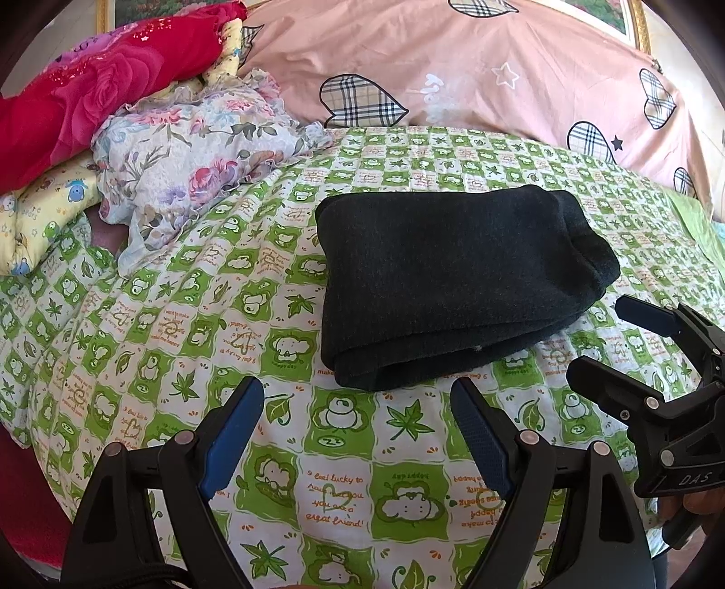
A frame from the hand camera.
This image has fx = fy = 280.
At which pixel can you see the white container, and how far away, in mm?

The camera can't see the white container from here.

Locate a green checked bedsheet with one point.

181,345

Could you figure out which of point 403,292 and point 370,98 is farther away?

It's point 370,98.

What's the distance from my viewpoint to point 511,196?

Maybe 196 millimeters.

